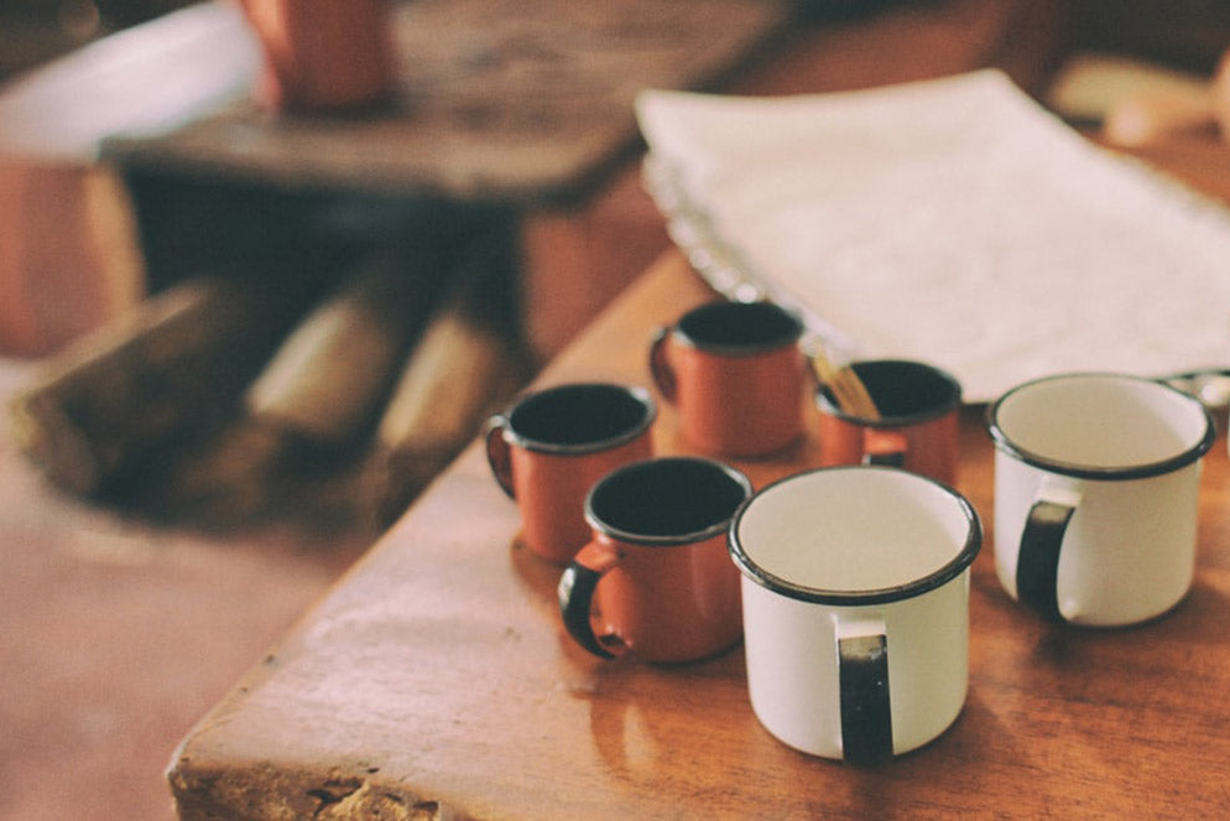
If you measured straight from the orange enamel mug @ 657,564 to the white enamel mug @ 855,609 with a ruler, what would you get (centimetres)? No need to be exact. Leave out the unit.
9
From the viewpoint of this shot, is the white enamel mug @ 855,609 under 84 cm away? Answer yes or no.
yes
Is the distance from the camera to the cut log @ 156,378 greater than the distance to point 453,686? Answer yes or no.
yes
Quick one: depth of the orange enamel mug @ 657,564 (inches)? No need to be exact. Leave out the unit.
25
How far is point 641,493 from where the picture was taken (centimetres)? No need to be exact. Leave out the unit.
69
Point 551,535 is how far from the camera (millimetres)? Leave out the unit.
722
